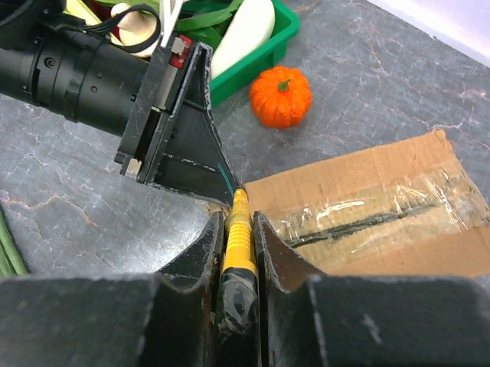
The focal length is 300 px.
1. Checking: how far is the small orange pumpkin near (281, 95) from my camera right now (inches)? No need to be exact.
Roughly 14 in from the viewpoint.
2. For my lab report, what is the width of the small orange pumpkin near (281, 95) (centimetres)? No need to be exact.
Just about 8 cm.
